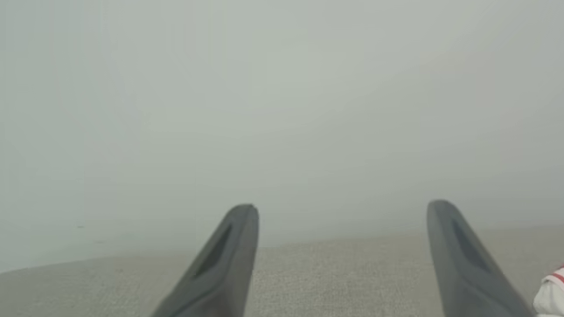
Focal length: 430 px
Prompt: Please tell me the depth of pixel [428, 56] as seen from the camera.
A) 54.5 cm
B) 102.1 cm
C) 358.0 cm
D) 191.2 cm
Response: A) 54.5 cm

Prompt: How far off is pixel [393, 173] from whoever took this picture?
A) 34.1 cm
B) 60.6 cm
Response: B) 60.6 cm

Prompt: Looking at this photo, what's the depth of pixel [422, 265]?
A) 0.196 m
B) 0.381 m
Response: B) 0.381 m

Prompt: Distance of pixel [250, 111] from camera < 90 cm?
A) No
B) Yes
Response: B) Yes

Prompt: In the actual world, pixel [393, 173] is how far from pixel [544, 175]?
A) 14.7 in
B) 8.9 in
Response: B) 8.9 in

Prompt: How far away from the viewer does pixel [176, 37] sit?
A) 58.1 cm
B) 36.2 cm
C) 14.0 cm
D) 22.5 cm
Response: A) 58.1 cm

